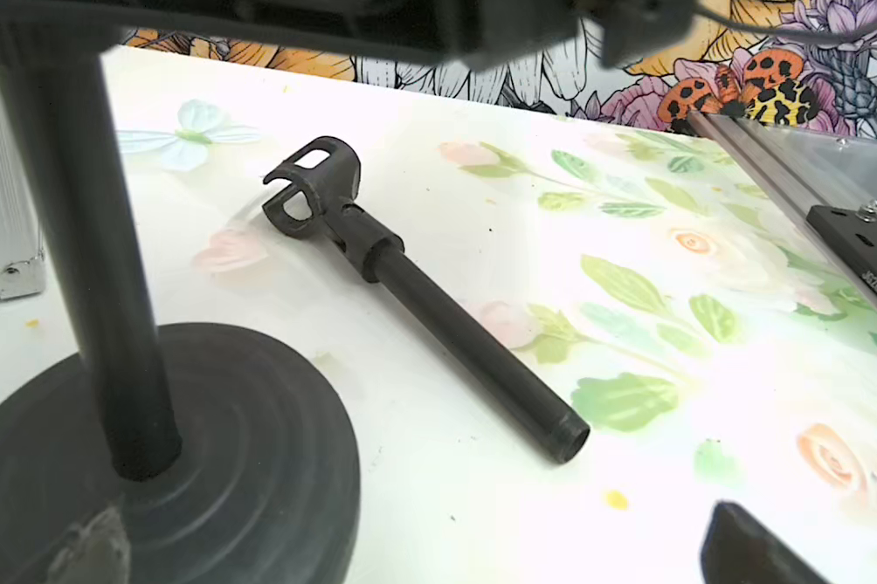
The range from the camera to the black round ribbed disc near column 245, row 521 is 153mm.
Relative to the end effector, the black round ribbed disc falls on the left.
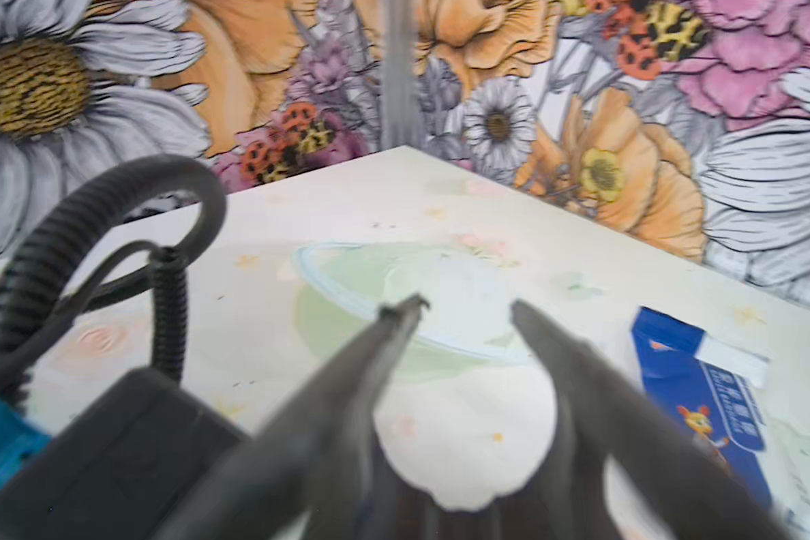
The range from the camera to the blue gauze bandage packet is 275mm.
Relative to the end effector, the blue gauze bandage packet falls on the right.
